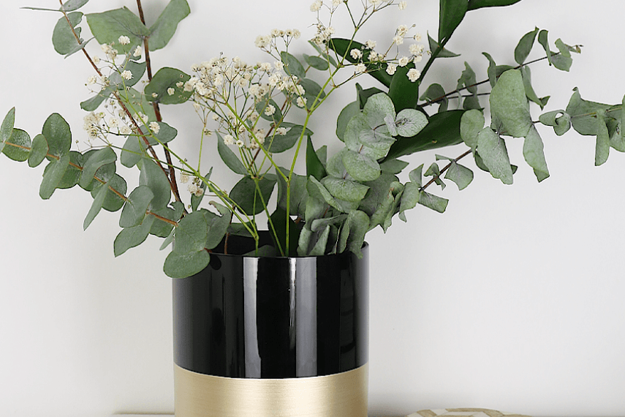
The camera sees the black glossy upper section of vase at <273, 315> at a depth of sixty-six centimetres.
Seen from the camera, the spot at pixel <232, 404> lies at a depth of sixty-six centimetres.
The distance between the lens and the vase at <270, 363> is sixty-six centimetres.
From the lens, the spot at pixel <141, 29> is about seventy-six centimetres away.
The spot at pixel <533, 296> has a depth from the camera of seventy-nine centimetres.
